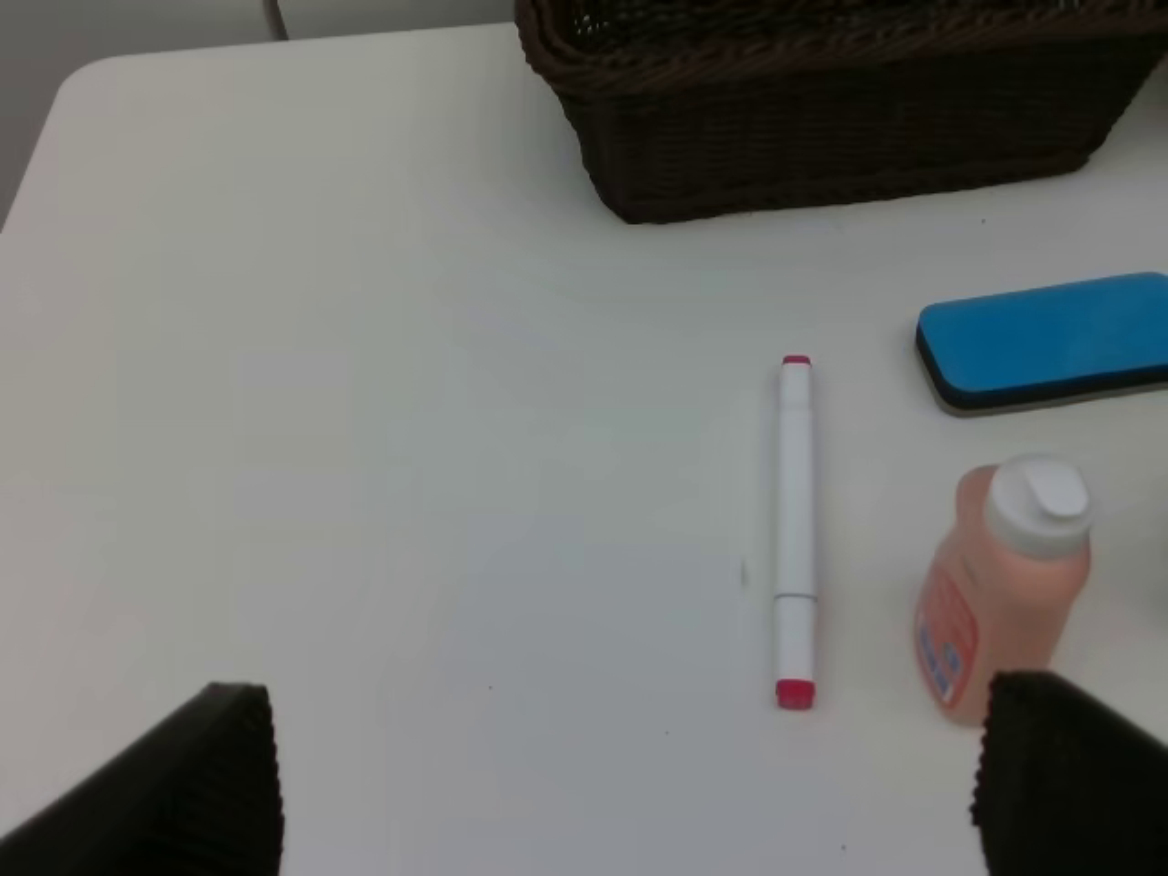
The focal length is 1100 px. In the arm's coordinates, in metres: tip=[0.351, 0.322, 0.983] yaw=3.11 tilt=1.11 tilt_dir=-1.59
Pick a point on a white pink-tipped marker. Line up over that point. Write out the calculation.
White pink-tipped marker: at (796, 528)
Where the gripper would land: below the picture
Gap right in the picture ≈ 0.066 m
Gap up in the picture ≈ 0.184 m
Picture right, in the arm's axes = (cos(yaw), sin(yaw)) = (cos(3.11), sin(3.11)) = (-1.000, 0.032)
Picture up, in the arm's axes = (-sin(yaw), cos(yaw)) = (-0.032, -1.000)
Move = gap right × picture right + gap up × picture up = 0.066 × (-1.000, 0.032) + 0.184 × (-0.032, -1.000) = (-0.072, -0.182) m
New position = tip + move = (0.351, 0.322) + (-0.072, -0.182) = (0.279, 0.140) m
Length of the move = √((-0.072)² + (-0.182)²) = 0.196 m
Already lined up (within 0.02 m)? 0.196 ≥ 0.02, so no
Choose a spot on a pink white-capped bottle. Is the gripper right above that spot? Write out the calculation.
Pink white-capped bottle: at (1004, 586)
Where the gripper would land: below the picture
Gap right in the picture ≈ 0.106 m
Gap up in the picture ≈ 0.111 m
Picture right, in the arm's axes = (cos(yaw), sin(yaw)) = (cos(3.11), sin(3.11)) = (-1.000, 0.032)
Picture up, in the arm's axes = (-sin(yaw), cos(yaw)) = (-0.032, -1.000)
Move = gap right × picture right + gap up × picture up = 0.106 × (-1.000, 0.032) + 0.111 × (-0.032, -1.000) = (-0.110, -0.108) m
New position = tip + move = (0.351, 0.322) + (-0.110, -0.108) = (0.241, 0.214) m
Length of the move = √((-0.110)² + (-0.108)²) = 0.154 m
Lined up (within 0.02 m)? 0.154 ≥ 0.02, so no
